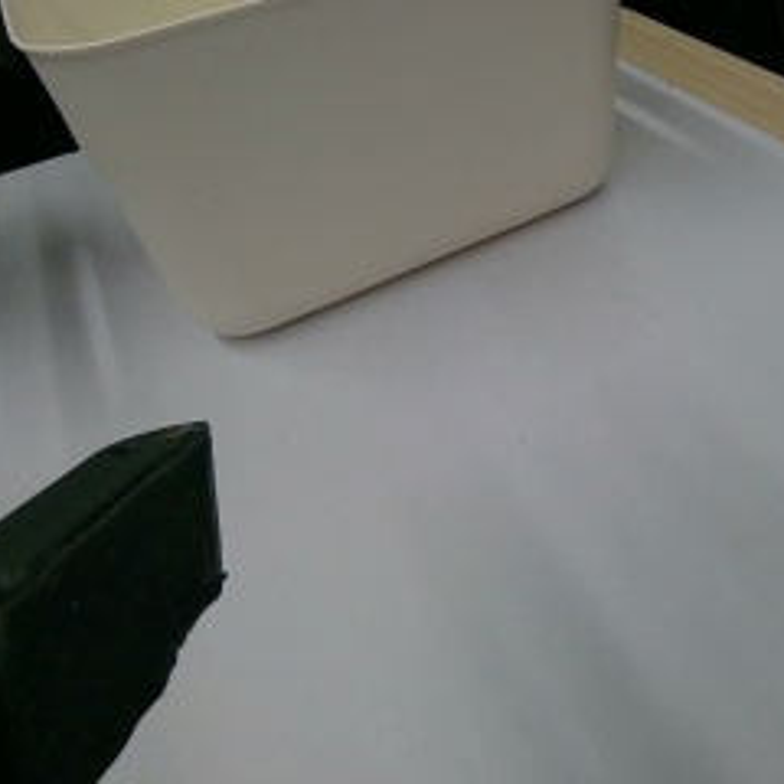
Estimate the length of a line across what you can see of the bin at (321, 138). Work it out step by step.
Real span ~ 24.3 cm
Edges: (96, 168), (605, 168)
Span in the image = 605 - 96 = 509 px
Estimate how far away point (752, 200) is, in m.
0.38
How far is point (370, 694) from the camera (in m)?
0.23
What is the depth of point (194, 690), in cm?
23.4
